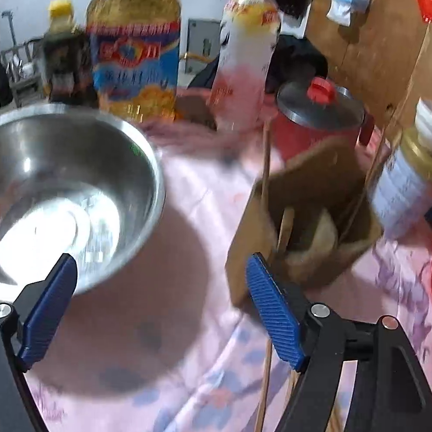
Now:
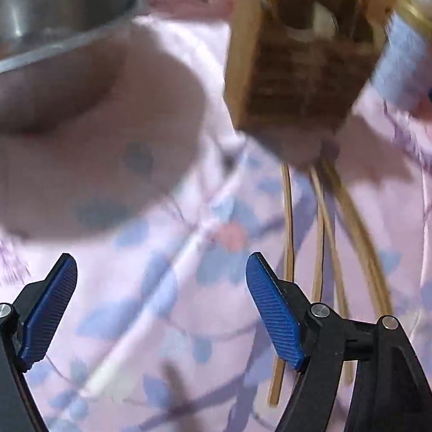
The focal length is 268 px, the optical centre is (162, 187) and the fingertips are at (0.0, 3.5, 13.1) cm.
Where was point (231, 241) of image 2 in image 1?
[219, 400]
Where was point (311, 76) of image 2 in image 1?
[305, 274]
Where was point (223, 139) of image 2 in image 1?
[221, 317]
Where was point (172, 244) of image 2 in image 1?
[175, 404]
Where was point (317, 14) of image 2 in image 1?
[320, 227]
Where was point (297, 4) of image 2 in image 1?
[305, 205]
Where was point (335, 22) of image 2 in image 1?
[335, 234]
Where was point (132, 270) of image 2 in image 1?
[145, 420]
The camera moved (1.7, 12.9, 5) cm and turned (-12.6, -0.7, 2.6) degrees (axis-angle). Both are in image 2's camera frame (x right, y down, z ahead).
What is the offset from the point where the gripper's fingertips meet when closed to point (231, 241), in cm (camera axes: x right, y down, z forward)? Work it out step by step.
Match in image 1: (219, 400)
Lens distortion: too large to triangulate
Depth ≈ 20.4 cm
Right of the camera ≈ 5.5 cm
Down from the camera ≈ 4.3 cm
From the fingertips = (right, down, depth) − fingertips = (5.5, 4.3, 20.4) − (0.0, 3.5, 13.1) = (5.5, 0.8, 7.3) cm
If I closed now, would that point be between the fingertips? no
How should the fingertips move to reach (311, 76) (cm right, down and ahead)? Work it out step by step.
Match in image 1: (305, 274)
Lens distortion: too large to triangulate
Depth ≈ 19.9 cm
Right of the camera ≈ 13.4 cm
Down from the camera ≈ -10.1 cm
From the fingertips = (right, down, depth) − fingertips = (13.4, -10.1, 19.9) − (0.0, 3.5, 13.1) = (13.4, -13.6, 6.8) cm
If I closed now, would that point be between the fingertips? no
